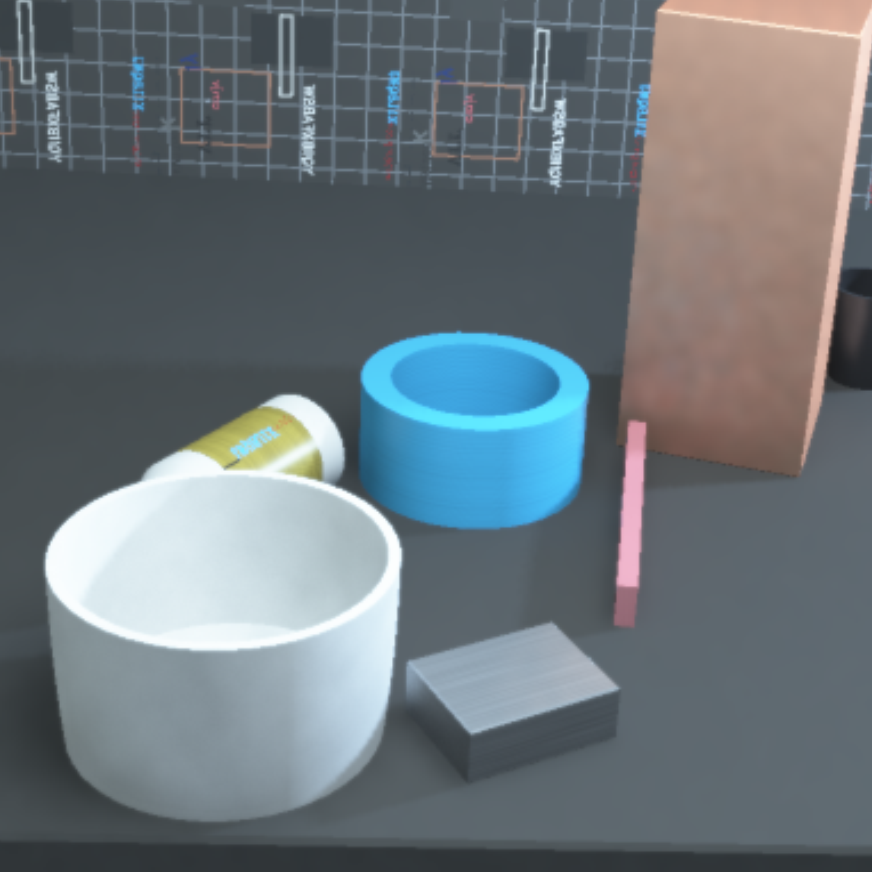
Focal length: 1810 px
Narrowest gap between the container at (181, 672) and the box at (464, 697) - 6 millimetres
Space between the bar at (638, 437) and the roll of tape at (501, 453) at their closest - 20 millimetres
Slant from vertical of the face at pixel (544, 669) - 90°
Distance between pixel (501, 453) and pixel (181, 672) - 230 millimetres
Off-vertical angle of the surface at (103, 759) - 4°
